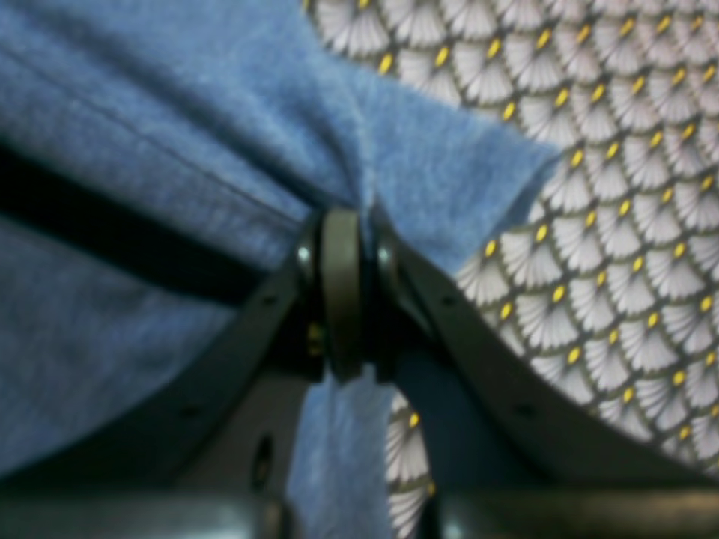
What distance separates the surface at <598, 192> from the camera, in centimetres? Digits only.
19.3
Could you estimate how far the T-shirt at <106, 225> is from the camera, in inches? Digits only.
4.8
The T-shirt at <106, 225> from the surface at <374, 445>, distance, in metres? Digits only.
0.112
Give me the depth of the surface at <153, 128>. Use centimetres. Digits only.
11.8
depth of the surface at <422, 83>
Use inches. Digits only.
6.7
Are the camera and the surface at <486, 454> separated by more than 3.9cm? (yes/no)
Yes.
